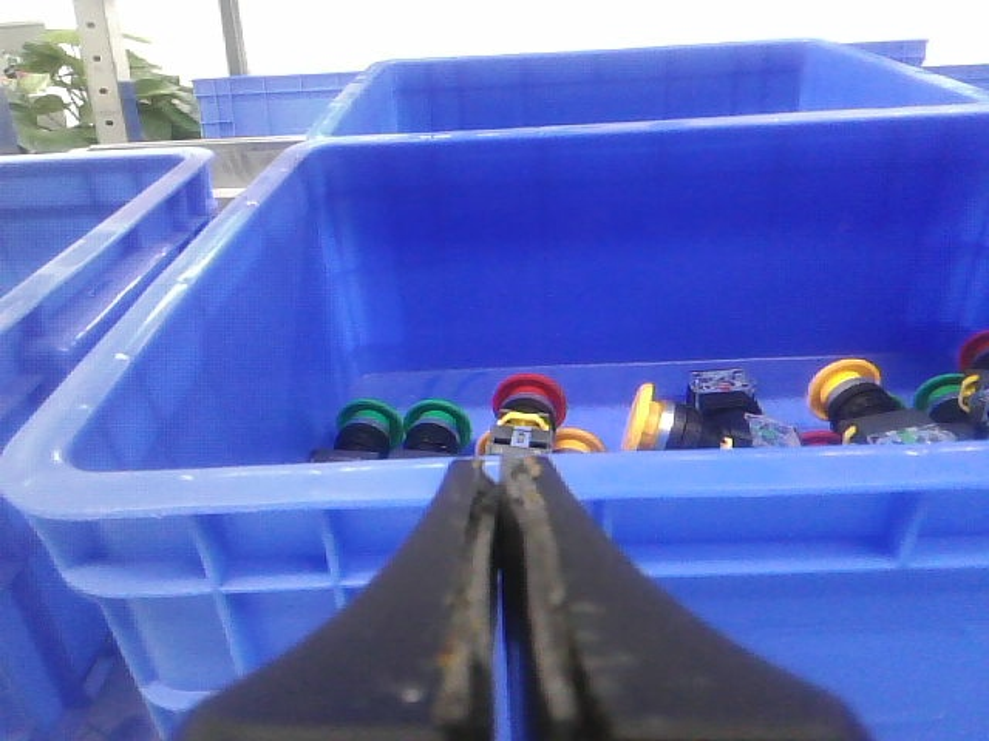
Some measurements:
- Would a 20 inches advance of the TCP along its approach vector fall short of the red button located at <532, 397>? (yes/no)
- no
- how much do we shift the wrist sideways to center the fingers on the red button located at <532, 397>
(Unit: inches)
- right 0.9 inches
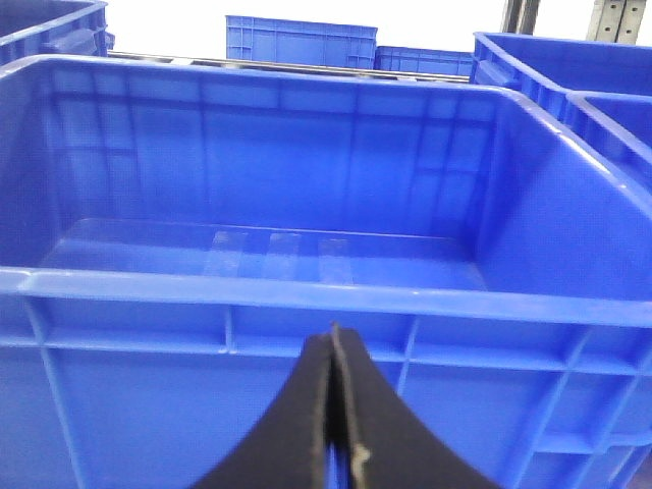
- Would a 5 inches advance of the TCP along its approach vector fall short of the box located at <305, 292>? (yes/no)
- no
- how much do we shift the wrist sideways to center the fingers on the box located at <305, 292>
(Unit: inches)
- left 0.3 inches
